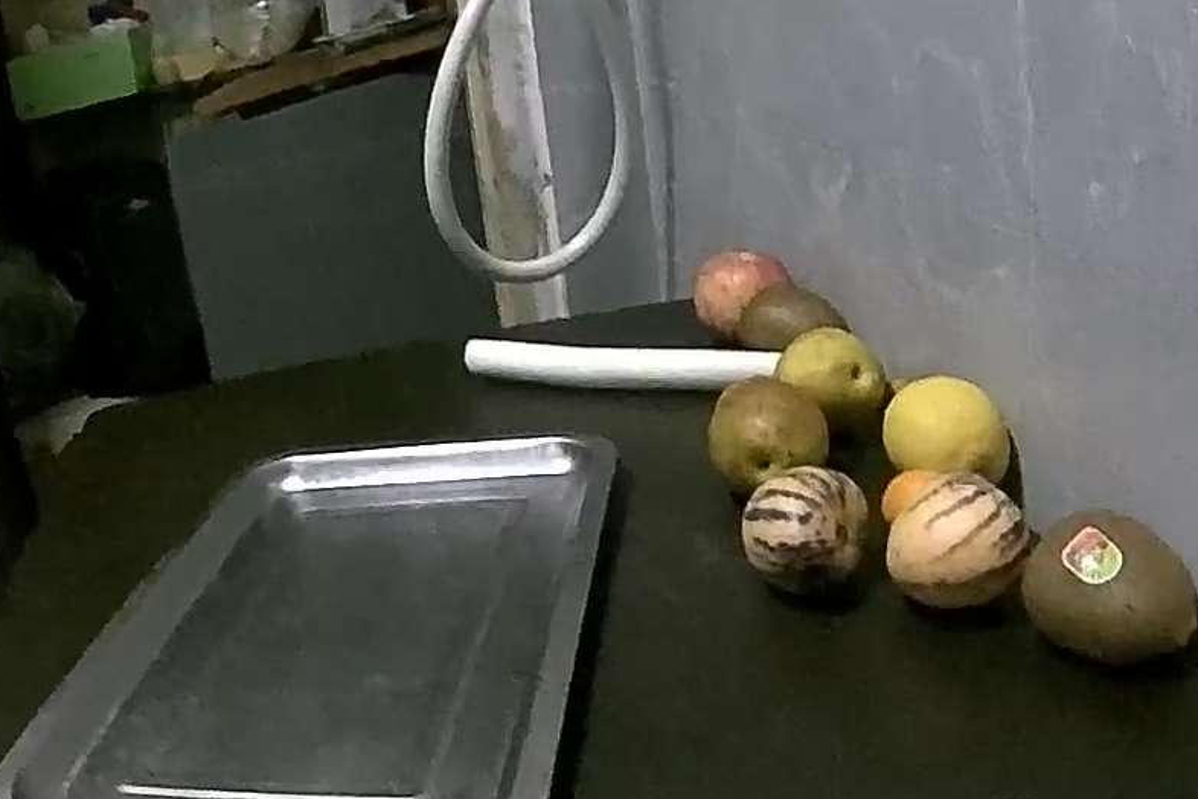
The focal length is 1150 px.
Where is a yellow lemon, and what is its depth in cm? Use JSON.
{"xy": [945, 427], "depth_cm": 49.1}
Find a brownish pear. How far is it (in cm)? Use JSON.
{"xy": [764, 433], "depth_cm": 51.1}
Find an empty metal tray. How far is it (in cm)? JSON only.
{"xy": [96, 752], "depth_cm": 40.7}
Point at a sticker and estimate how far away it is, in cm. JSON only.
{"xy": [1093, 554], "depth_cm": 39.1}
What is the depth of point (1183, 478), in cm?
38.3
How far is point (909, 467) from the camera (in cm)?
50.3
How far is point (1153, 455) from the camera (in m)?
0.400
